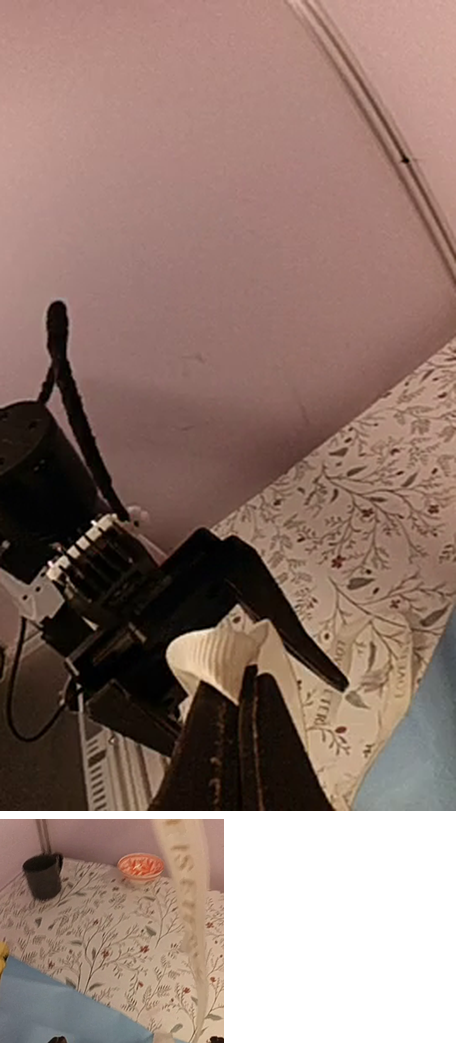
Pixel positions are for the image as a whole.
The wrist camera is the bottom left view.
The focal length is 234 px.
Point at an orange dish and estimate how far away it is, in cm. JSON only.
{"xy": [140, 866], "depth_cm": 60.8}
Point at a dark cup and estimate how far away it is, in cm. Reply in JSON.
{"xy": [42, 875], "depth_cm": 50.0}
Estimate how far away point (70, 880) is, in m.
0.608
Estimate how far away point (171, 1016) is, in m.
0.353
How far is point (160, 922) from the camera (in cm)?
50.2
